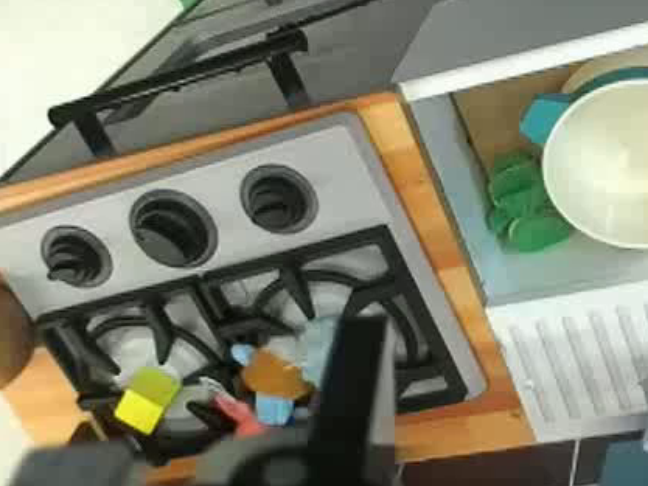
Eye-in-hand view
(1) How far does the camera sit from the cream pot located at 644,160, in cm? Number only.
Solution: 72.1
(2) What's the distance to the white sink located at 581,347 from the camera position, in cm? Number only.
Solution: 72.7
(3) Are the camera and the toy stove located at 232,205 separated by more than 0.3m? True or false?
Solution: true
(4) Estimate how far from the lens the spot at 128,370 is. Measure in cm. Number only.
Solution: 83.5
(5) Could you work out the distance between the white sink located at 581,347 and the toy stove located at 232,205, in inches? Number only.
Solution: 9.5
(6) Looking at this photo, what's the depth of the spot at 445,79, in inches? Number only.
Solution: 27.0
